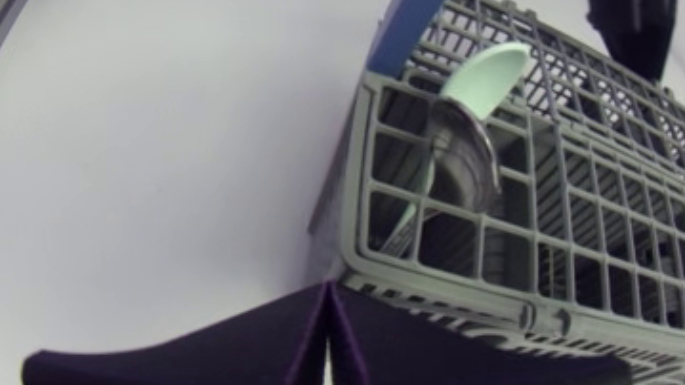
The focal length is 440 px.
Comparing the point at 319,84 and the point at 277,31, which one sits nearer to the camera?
the point at 319,84

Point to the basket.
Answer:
(561,241)

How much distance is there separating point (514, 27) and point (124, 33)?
0.863ft

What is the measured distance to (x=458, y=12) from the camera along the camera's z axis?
0.556 ft

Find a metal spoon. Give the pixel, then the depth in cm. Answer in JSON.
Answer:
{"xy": [464, 172], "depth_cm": 11.4}

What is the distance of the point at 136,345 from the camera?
0.580ft

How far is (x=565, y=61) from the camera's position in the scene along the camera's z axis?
0.566ft

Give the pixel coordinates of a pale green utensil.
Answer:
(485, 77)

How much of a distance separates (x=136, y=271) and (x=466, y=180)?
164 mm

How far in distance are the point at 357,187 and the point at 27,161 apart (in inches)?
8.51

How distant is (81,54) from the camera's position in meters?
0.26

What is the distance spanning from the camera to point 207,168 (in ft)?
0.77

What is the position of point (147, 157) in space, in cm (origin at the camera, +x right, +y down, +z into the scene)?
(-11.1, -2.0, 23.0)

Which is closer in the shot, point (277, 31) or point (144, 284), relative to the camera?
point (144, 284)

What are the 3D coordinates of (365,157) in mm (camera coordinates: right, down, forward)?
(6, -9, 109)

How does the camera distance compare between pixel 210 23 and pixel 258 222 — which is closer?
pixel 258 222

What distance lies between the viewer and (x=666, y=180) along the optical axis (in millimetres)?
138

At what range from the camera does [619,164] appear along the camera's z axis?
0.436ft

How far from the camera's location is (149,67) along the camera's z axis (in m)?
0.27

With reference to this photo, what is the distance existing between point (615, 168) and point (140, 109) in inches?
9.97
